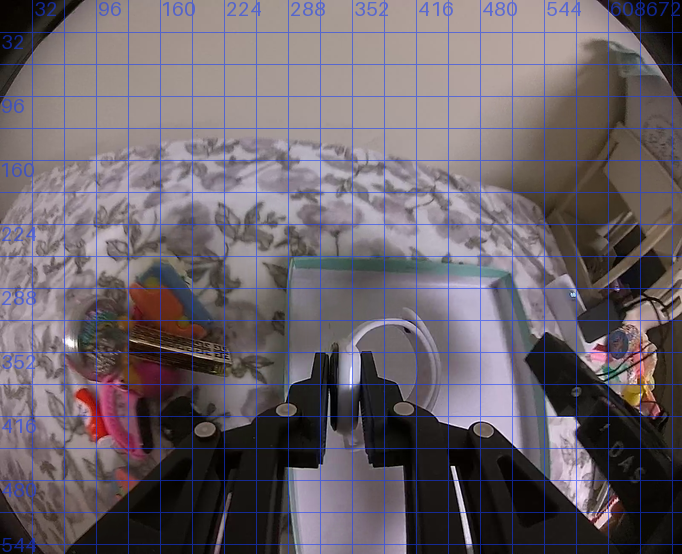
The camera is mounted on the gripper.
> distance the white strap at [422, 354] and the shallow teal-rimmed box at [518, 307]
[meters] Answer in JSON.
{"answer_m": 0.19}
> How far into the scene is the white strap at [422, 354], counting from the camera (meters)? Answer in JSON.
{"answer_m": 0.12}
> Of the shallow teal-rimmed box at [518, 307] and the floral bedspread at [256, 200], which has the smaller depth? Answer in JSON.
{"answer": "shallow teal-rimmed box"}
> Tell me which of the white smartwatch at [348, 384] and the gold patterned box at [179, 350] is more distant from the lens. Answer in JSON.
{"answer": "gold patterned box"}
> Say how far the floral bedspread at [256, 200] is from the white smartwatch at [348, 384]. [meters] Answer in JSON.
{"answer_m": 0.25}
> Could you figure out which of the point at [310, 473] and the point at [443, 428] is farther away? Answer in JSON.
{"answer": "point at [310, 473]"}
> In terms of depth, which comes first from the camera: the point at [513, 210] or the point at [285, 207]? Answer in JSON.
{"answer": "point at [285, 207]"}
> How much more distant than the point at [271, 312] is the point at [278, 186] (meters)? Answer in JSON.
{"answer_m": 0.07}
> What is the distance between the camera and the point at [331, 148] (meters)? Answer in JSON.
{"answer_m": 0.34}
